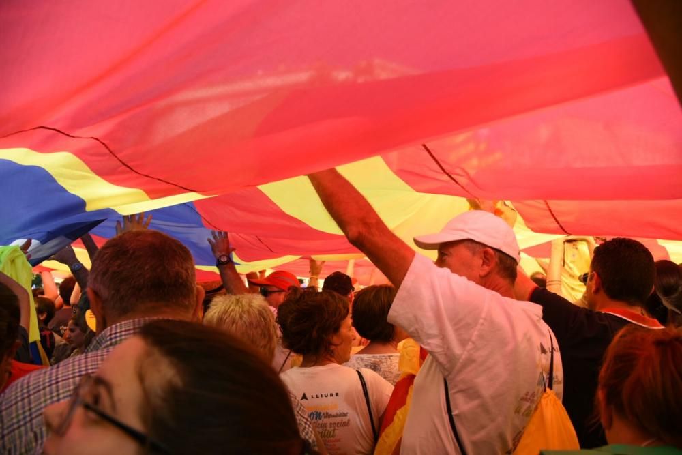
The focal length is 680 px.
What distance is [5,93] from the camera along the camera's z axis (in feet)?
6.46

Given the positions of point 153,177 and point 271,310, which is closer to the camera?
point 153,177

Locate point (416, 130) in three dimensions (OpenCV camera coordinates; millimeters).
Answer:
(229, -294, 2053)

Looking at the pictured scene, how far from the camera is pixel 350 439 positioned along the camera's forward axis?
282 centimetres

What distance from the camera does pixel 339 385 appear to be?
2.88 m

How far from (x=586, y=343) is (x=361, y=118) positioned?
1.23 meters

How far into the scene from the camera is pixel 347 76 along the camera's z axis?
1.82 m

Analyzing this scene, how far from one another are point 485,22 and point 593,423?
1487mm

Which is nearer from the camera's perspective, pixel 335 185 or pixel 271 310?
pixel 335 185

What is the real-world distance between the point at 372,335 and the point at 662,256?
18.7 feet

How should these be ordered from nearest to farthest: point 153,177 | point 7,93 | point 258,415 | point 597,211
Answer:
point 258,415
point 7,93
point 153,177
point 597,211

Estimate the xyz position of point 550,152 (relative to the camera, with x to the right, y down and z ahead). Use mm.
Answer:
(790, -283, 2547)

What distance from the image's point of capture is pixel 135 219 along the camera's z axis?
3.66 metres

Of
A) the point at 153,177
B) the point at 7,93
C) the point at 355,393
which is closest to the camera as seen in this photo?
the point at 7,93

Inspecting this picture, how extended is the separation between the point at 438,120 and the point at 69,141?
1214 mm

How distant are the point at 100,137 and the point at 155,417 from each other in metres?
1.55

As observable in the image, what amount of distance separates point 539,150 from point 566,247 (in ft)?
7.76

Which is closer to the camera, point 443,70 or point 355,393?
point 443,70

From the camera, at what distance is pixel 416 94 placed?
1.86 m

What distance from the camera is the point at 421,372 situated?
206 centimetres

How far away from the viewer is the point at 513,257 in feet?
7.48

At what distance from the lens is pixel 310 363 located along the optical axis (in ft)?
9.84

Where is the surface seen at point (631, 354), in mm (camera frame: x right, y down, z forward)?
(630, 276, 1469)
